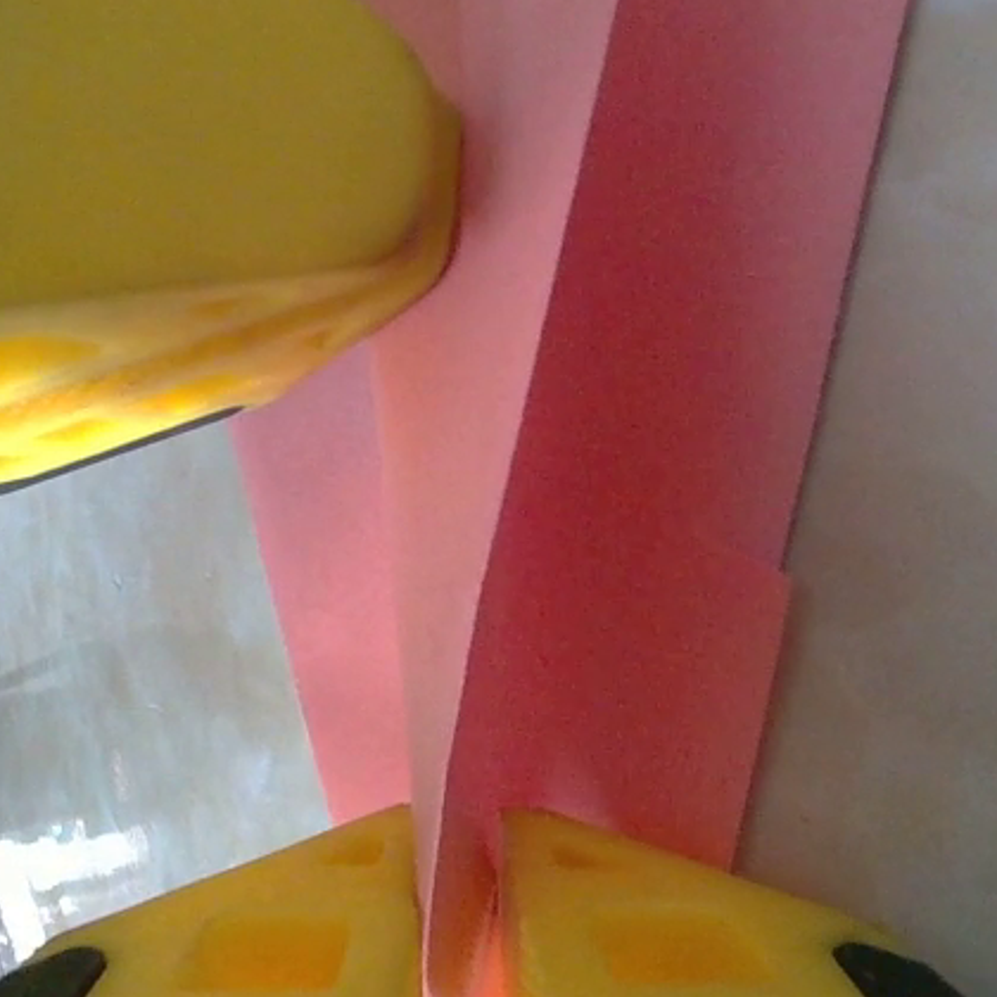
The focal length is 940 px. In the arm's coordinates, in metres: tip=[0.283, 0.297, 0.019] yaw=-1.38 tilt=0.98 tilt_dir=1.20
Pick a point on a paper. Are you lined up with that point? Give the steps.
Paper: pixel (670, 392)
Going straight down, the gripper lands at: (486, 851)
Gap right in the picture: about 0.020 m
Gap up in the picture: about 0.045 m
Picture right, in the arm's axes = (cos(yaw), sin(yaw)) = (cos(-1.38), sin(-1.38)) = (0.190, -0.982)
Picture up, in the arm's axes = (-sin(yaw), cos(yaw)) = (0.982, 0.190)
Move = gap right * picture right + gap up * picture up = 0.020 * (0.190, -0.982) + 0.045 * (0.982, 0.190) = (0.048, -0.011) m
Goal = tip + move = (0.283, 0.297) + (0.048, -0.011) = (0.331, 0.286) m
Length of the move = sqrt(0.048^2 + (-0.011)^2) = 0.049 m
Lined up (within 0.02 m)? 0.049 >= 0.02, so no
